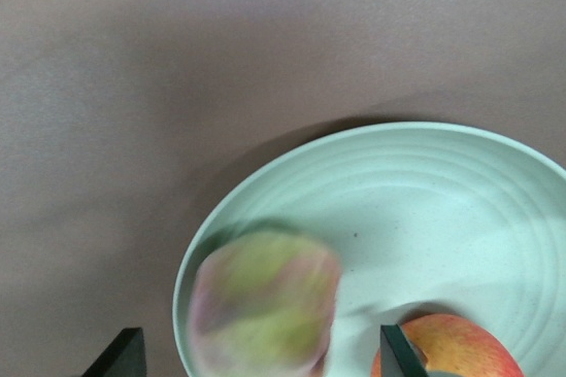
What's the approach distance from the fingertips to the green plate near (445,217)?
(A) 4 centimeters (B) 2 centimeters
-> (A)
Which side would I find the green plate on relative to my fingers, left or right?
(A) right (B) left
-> (A)
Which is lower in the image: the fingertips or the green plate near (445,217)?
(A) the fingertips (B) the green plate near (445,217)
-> (A)
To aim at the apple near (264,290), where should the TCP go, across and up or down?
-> right 0 centimeters, up 2 centimeters
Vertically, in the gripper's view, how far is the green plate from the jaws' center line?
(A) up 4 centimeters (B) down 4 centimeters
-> (A)
